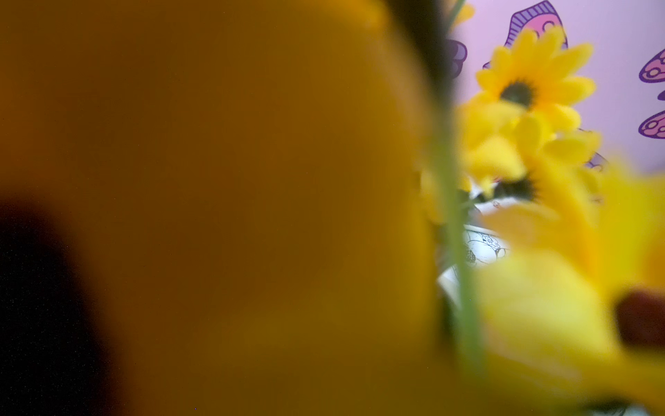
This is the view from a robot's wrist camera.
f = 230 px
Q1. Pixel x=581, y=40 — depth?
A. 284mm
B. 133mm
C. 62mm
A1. A

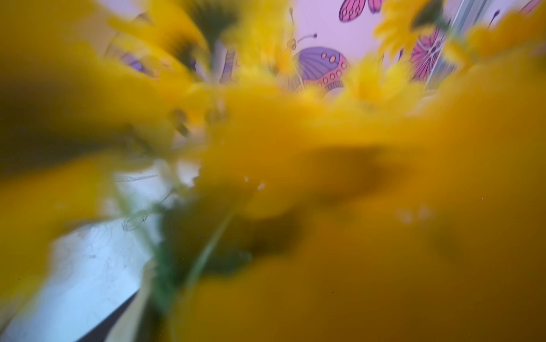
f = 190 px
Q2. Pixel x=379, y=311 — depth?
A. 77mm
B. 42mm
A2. A

